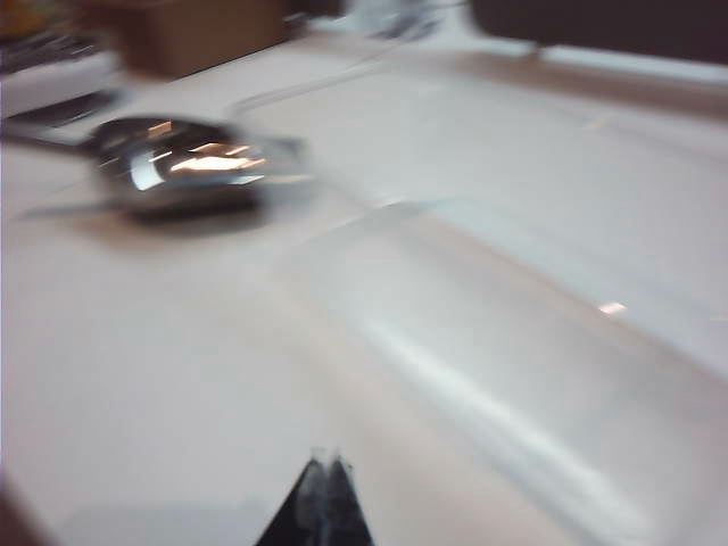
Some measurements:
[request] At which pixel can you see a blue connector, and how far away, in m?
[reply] I can't find the blue connector in this picture.
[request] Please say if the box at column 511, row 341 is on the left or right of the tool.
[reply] Right.
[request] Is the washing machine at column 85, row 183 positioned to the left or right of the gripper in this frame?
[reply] This photo doesn't show any washing machine.
